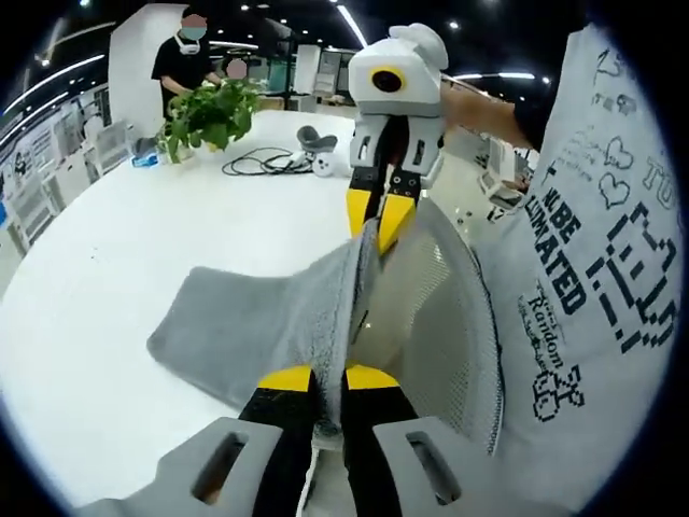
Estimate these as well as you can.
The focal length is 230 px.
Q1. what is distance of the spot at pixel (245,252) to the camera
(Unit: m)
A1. 0.398 m

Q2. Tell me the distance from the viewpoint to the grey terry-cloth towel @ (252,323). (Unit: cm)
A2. 30.1 cm

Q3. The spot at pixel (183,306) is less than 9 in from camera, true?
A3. nope

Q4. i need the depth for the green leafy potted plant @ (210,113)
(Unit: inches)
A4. 20.0 in

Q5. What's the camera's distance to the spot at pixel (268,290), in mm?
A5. 344 mm

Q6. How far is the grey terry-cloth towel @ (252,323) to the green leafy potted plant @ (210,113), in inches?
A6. 25.2 in

